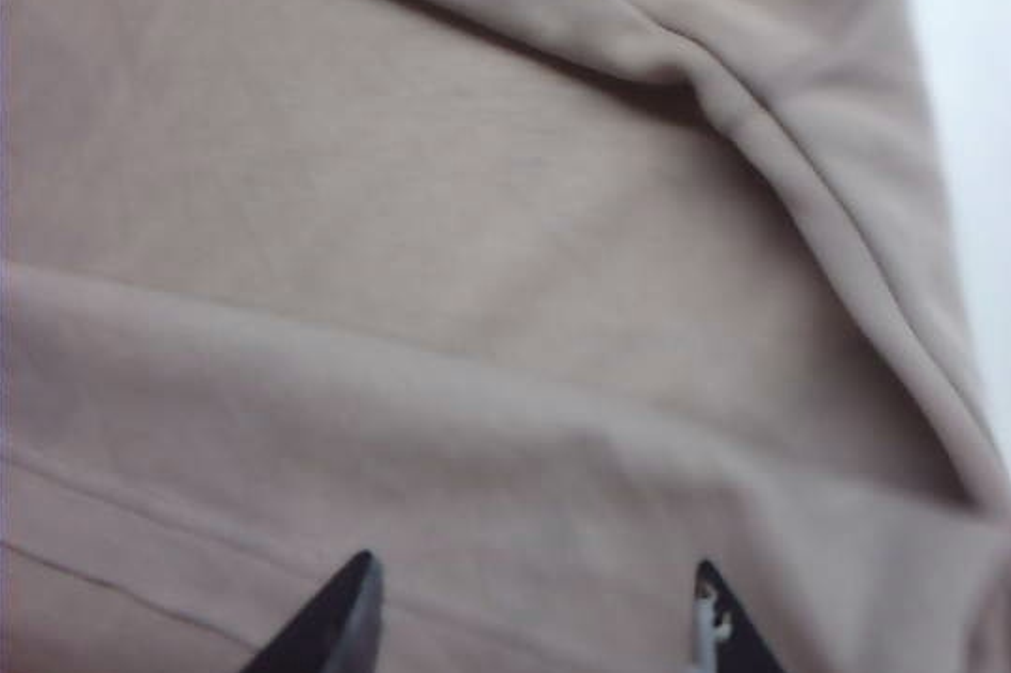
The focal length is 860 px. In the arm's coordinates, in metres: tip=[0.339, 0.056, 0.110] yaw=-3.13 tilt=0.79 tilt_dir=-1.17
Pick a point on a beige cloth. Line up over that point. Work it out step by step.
Beige cloth: pixel (395, 261)
Spot straight below the gripper: (711, 500)
Gap right in the image ~ -0.076 m
Gap up in the image ~ 0.049 m
Image right, in the arm's axes = (cos(yaw), sin(yaw)) = (cos(-3.13), sin(-3.13)) = (-1.000, -0.012)
Image up, in the arm's axes = (-sin(yaw), cos(yaw)) = (0.012, -1.000)
Move = gap right * image right + gap up * image up = -0.076 * (-1.000, -0.012) + 0.049 * (0.012, -1.000) = (0.077, -0.048) m
Goal = tip + move = (0.339, 0.056) + (0.077, -0.048) = (0.416, 0.008) m
Distance to move = sqrt(0.077**2 + (-0.048)**2) = 0.091 m
Lined up to begin with (within 0.02 m)? 0.091 >= 0.02, so no
